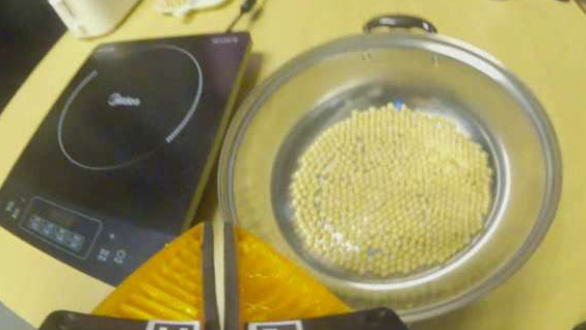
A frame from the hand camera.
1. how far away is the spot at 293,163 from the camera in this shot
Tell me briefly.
Roughly 306 millimetres.
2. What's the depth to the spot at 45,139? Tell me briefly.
It's about 305 millimetres away.
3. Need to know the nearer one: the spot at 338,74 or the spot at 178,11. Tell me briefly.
The spot at 338,74.
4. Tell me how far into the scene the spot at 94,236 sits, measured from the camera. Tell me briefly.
Somewhere near 244 millimetres.
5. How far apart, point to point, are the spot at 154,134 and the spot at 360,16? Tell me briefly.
I'd say 331 millimetres.
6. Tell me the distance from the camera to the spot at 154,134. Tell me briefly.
About 296 millimetres.
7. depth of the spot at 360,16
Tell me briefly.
Its depth is about 420 millimetres.
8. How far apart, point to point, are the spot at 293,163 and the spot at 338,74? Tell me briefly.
Approximately 101 millimetres.
